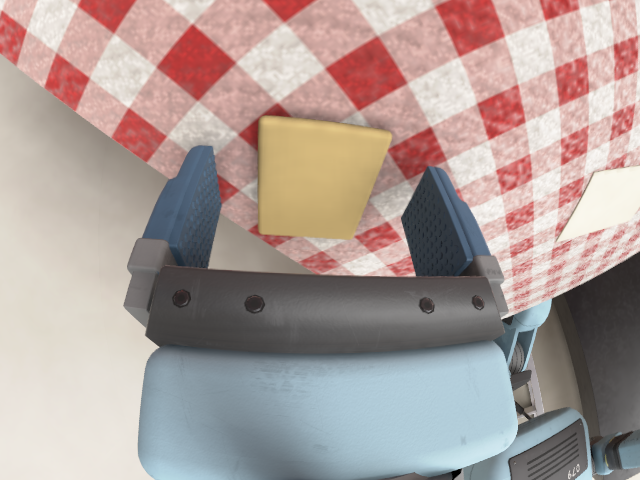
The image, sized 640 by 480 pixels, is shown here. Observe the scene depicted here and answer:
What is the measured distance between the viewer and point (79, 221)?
0.51 meters

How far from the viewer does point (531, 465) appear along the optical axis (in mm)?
323

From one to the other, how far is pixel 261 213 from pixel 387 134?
0.08 metres

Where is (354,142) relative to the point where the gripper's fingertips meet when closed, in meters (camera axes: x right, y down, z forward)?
(0.016, -0.017, -0.009)

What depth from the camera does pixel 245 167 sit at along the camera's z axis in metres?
0.14

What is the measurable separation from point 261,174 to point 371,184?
0.181ft

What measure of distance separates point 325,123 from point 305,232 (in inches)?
2.88

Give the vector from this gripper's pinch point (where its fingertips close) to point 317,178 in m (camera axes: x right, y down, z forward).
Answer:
(-0.001, -0.004, 0.007)

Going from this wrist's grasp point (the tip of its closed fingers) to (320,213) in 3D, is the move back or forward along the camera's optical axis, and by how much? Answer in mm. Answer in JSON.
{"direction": "forward", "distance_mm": 28}

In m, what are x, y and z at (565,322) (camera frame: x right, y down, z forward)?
(1.288, 0.433, 1.040)

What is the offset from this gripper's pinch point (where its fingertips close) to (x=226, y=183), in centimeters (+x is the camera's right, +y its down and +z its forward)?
(-5.0, -0.4, 1.4)

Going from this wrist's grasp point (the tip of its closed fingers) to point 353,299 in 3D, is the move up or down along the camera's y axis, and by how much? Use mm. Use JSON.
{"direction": "down", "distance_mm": 40}

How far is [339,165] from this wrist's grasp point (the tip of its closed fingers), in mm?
13

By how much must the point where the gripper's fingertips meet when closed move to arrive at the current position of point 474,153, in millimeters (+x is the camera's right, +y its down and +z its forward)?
(83, -20, 1)

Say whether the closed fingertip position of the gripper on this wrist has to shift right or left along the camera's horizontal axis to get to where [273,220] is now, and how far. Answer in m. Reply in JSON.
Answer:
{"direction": "left", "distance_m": 0.026}

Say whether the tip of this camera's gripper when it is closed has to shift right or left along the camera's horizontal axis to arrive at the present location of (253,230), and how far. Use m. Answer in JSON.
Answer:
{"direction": "left", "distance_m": 0.042}

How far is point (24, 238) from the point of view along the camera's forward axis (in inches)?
14.68

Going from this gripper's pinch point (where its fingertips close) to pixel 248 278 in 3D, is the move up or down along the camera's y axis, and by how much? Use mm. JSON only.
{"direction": "down", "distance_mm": 35}

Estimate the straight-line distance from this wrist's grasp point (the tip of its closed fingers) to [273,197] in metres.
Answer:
0.03

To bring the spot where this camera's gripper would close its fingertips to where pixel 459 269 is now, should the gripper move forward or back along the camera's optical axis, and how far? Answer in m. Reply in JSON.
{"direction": "back", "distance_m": 0.034}
